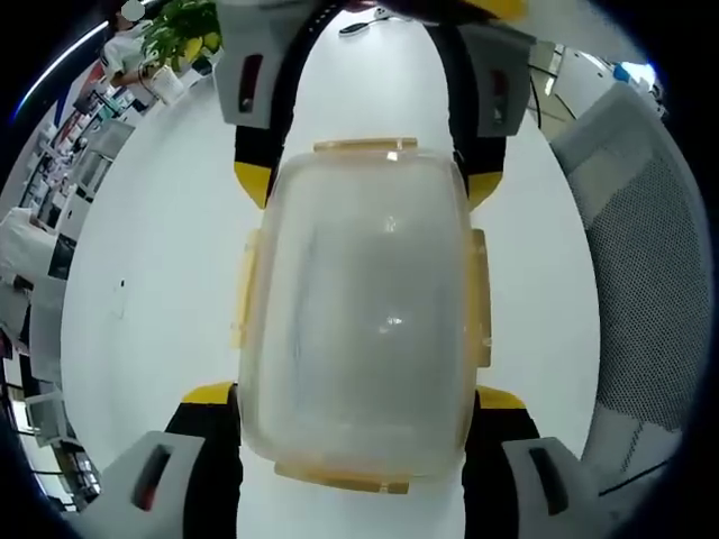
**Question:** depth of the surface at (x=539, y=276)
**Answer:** Roughly 6.1 inches

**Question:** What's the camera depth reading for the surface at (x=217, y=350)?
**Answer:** Roughly 7.0 inches

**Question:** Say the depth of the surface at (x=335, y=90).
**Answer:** Roughly 10.2 inches

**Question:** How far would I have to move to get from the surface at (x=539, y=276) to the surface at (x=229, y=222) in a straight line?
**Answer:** Roughly 11.5 inches

